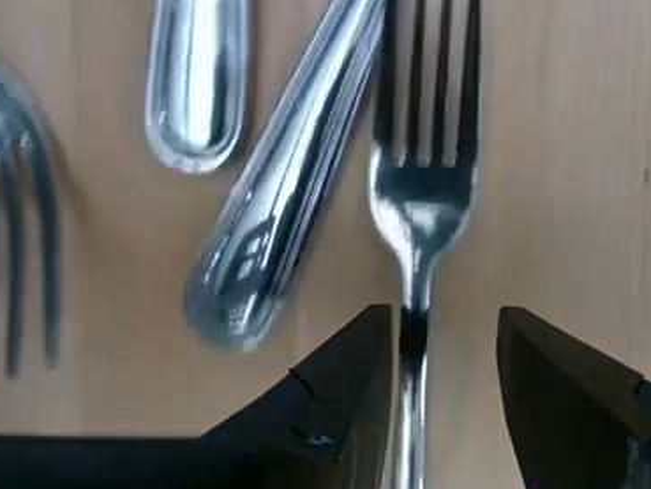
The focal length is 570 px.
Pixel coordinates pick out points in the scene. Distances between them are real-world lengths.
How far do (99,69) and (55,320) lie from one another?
2.10 inches

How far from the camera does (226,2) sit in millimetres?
109

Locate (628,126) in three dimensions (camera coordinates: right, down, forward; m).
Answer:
(0.058, -0.022, 0.103)

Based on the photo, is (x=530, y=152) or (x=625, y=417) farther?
(x=530, y=152)

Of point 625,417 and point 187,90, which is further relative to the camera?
point 187,90

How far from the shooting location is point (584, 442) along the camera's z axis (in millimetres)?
66

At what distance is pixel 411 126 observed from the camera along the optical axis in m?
0.110

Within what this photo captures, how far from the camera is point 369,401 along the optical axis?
0.268ft

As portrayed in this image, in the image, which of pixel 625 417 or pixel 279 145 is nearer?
pixel 625 417

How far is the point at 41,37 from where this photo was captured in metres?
0.119

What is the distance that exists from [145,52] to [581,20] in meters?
0.084

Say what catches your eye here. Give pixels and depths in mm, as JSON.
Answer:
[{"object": "knife handle", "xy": [283, 196], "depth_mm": 113}, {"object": "spoon handle", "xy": [198, 73], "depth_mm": 112}]

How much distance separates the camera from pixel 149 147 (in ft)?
0.389

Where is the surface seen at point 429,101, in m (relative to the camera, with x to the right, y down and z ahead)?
(0.020, -0.028, 0.109)

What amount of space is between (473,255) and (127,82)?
77 mm

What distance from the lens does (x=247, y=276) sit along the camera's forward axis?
0.117 metres

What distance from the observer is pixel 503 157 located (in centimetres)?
10.8

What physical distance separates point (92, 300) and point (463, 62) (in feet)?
0.296
